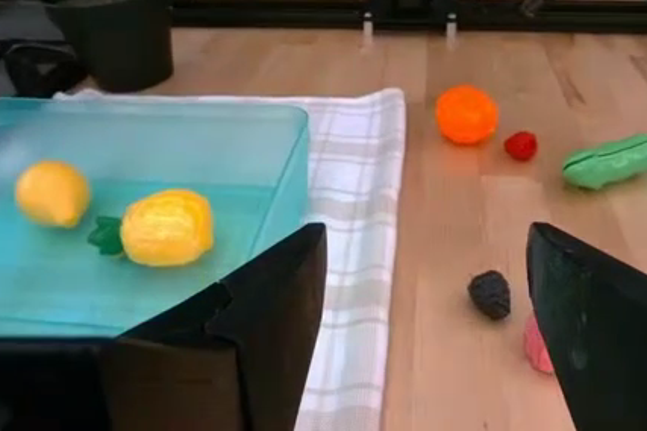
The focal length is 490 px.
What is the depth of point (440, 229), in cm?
34.3
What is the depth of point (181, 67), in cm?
56.2
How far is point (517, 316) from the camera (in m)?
0.283
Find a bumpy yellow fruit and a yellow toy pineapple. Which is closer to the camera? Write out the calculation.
Bumpy yellow fruit: pixel (52, 193), depth ≈ 32.1 cm
Yellow toy pineapple: pixel (162, 231), depth ≈ 28.5 cm
Comparison: 28.5 < 32.1
Answer: yellow toy pineapple
